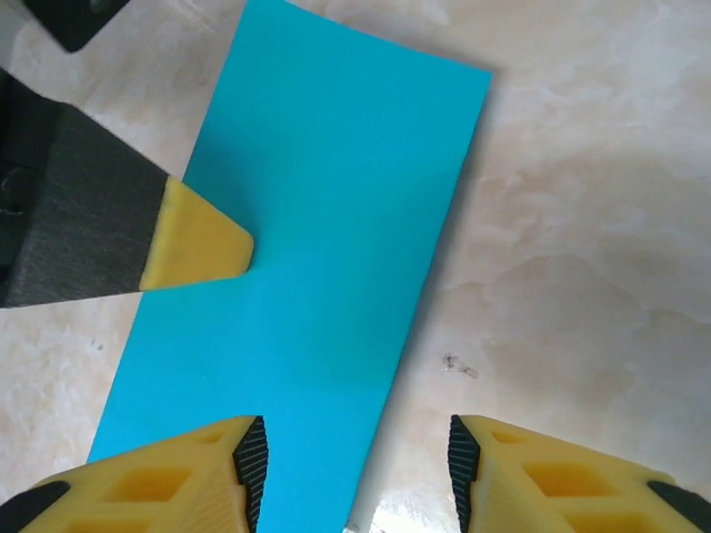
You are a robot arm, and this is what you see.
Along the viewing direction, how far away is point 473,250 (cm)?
The depth is 16.4 centimetres.
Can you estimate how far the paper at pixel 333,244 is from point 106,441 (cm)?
Roughly 10.9 centimetres.
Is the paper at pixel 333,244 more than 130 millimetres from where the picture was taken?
Yep
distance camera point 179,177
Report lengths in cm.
Looks like 26.2 centimetres.
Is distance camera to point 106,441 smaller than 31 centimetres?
Yep
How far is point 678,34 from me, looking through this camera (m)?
Depth: 0.141 metres.
